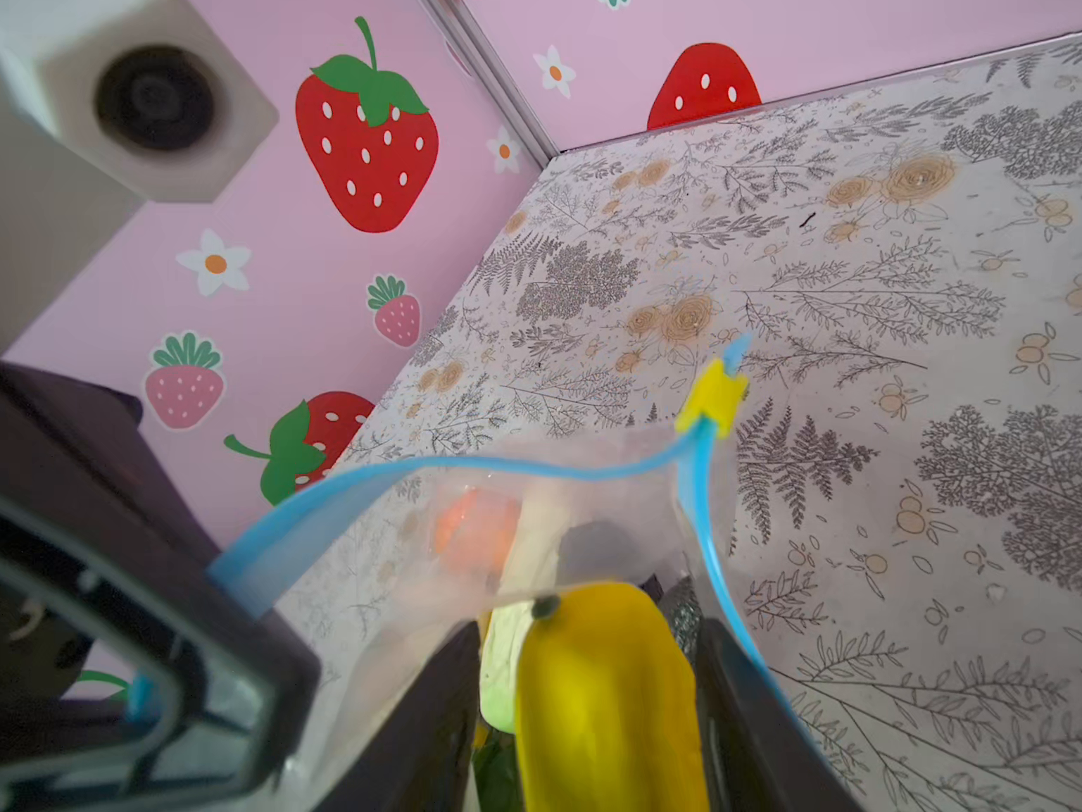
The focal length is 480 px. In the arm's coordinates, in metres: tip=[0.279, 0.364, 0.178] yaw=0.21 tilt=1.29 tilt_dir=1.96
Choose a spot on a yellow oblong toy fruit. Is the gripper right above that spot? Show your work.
Yellow oblong toy fruit: pixel (592, 760)
Where the gripper would land: (582, 648)
Offset right in the image ≈ -0.001 m
Offset up in the image ≈ -0.016 m
Image right, in the arm's axes = (cos(yaw), sin(yaw)) = (cos(0.21), sin(0.21)) = (0.978, 0.208)
Image up, in the arm's axes = (-sin(yaw), cos(yaw)) = (-0.208, 0.978)
Move = offset right · image right + offset up · image up = -0.001 · (0.978, 0.208) + (-0.016) · (-0.208, 0.978) = (0.002, -0.016) m
Target = tip + move = (0.279, 0.364) + (0.002, -0.016) = (0.281, 0.348) m
Distance to move = √(0.002² + (-0.016)²) = 0.016 m
Lined up (within 0.02 m)? 0.016 < 0.02, so yes
